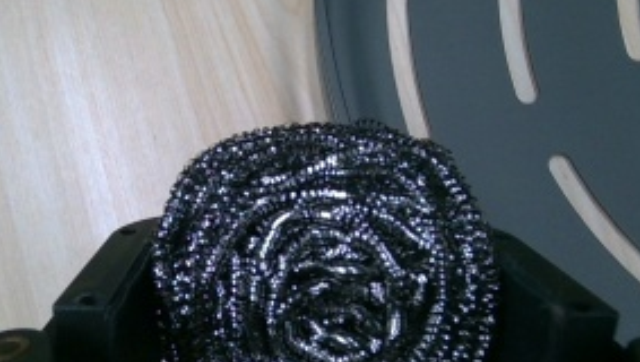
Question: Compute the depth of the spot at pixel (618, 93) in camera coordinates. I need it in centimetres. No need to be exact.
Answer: around 19 centimetres

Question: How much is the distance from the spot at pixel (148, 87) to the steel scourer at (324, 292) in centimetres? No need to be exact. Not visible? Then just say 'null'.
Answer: around 15 centimetres

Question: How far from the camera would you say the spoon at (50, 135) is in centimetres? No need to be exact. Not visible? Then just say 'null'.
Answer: null

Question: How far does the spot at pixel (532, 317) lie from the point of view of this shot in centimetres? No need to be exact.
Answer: around 7 centimetres

